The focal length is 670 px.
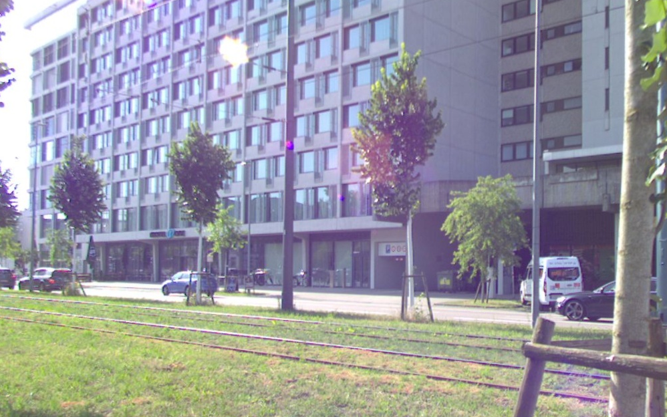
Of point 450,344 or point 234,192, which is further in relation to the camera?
point 234,192

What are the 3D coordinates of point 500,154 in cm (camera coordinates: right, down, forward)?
(1353, -420, 5286)

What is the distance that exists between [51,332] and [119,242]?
59.7 meters

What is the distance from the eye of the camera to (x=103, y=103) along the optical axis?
75865 mm

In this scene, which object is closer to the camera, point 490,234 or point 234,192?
point 490,234

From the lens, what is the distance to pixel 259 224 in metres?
55.6

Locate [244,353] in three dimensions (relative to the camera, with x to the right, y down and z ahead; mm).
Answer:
(-1390, 2253, 10637)

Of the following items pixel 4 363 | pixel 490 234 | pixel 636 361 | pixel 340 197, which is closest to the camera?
pixel 636 361

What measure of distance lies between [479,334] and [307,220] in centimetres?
3795

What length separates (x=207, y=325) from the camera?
16.0 m

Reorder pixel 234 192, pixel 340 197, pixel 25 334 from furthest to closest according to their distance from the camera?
1. pixel 234 192
2. pixel 340 197
3. pixel 25 334

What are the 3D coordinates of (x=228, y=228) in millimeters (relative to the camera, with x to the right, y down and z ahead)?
(-7331, 1418, 47902)

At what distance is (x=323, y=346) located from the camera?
1150cm

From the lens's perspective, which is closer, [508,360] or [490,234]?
[508,360]

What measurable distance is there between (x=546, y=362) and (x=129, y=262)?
229 ft

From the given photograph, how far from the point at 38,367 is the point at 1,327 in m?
7.00

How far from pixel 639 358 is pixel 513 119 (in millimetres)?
44429

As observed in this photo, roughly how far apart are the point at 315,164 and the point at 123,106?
31143 mm

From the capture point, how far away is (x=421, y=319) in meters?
17.0

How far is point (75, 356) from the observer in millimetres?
10519

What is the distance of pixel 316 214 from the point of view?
51.0m

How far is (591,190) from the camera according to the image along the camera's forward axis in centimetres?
3376

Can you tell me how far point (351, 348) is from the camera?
11.4 metres
